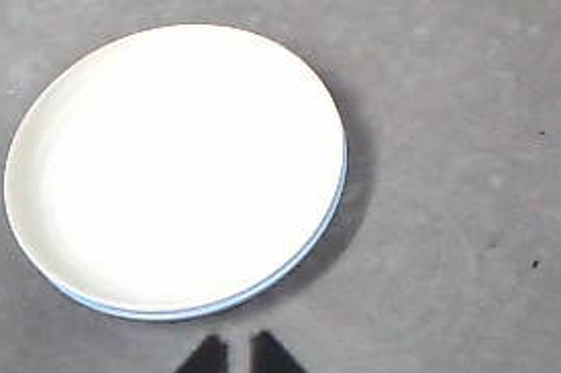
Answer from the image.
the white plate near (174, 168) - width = 200 mm.
